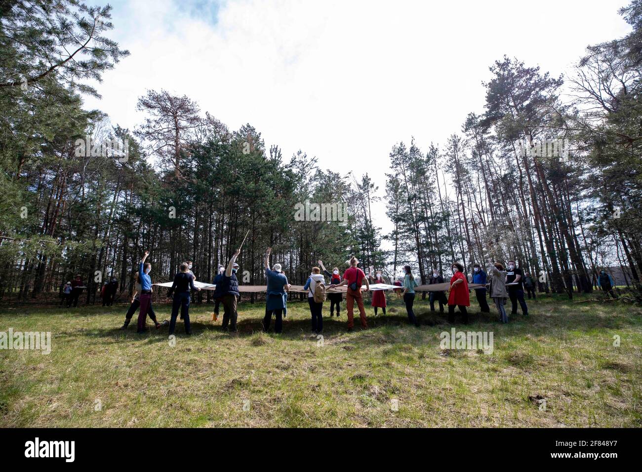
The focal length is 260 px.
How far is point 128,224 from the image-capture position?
1894 cm

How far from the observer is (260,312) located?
1145 centimetres

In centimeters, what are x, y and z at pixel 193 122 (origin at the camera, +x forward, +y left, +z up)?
(1941, 953, 850)

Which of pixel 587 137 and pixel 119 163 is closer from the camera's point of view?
pixel 587 137

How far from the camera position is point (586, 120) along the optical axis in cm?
761

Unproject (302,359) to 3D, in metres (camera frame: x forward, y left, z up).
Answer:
(5.14, 0.36, -2.46)

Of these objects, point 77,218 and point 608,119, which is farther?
point 77,218

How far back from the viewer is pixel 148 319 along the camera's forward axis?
10.2 m

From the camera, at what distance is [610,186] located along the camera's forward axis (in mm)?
12797

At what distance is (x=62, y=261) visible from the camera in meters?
10.9

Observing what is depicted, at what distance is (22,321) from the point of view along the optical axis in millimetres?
9664

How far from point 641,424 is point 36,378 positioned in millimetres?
7919

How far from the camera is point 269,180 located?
16984 millimetres

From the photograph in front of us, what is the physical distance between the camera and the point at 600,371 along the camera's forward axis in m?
4.16

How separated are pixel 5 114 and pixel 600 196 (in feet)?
81.1

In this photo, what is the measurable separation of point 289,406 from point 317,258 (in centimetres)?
1462

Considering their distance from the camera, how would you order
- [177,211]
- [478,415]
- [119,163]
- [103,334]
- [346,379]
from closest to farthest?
[478,415] → [346,379] → [103,334] → [177,211] → [119,163]

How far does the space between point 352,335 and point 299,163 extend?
47.2ft

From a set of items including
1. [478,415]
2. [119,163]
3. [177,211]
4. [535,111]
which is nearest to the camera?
[478,415]

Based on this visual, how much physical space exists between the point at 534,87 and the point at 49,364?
990 inches

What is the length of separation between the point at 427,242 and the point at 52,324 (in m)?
24.5

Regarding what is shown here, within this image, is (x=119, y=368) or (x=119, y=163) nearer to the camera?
(x=119, y=368)

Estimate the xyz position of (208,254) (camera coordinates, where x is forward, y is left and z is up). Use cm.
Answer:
(1723, 748, -123)
